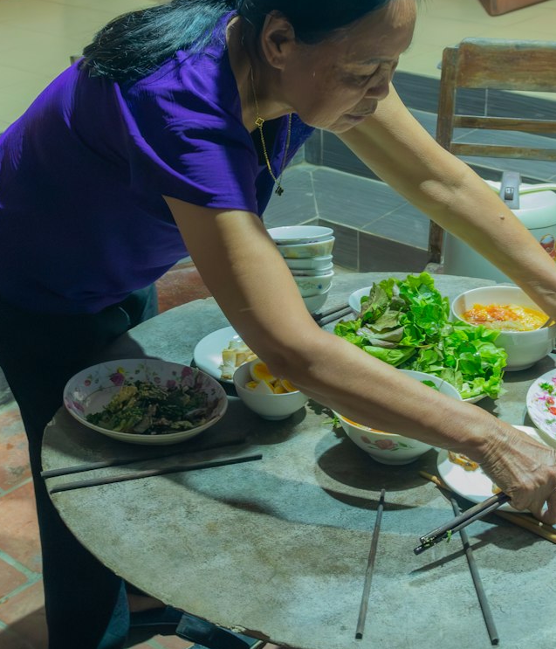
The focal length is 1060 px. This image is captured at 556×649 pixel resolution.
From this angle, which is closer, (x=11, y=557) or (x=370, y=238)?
(x=11, y=557)

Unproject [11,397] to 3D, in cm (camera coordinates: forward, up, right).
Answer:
(368, -25, -91)

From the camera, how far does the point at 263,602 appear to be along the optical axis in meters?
1.43

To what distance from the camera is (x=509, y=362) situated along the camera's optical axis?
192 centimetres

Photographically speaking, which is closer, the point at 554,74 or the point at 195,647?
the point at 195,647

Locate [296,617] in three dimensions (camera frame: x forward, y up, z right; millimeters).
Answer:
(1403, -381, 24)

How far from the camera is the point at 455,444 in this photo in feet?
4.94

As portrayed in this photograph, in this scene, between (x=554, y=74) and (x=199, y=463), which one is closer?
(x=199, y=463)

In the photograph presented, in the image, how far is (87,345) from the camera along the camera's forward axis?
6.77ft

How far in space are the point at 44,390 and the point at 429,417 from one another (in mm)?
896

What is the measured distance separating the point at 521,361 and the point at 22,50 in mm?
4500

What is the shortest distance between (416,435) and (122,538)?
447 millimetres

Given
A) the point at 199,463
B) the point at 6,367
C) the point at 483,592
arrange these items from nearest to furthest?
the point at 483,592
the point at 199,463
the point at 6,367

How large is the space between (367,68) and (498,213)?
60 centimetres

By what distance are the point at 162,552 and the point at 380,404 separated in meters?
0.37

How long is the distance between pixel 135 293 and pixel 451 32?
4247 millimetres

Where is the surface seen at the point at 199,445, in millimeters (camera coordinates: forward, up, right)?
(1754, -198, -128)

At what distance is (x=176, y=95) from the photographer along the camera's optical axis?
1.54 meters

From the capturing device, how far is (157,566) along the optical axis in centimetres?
149

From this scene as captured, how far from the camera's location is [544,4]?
254 inches

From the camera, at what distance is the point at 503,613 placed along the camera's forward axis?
1400 millimetres

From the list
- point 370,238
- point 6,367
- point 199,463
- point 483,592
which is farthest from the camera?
point 370,238

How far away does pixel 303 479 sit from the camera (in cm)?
167
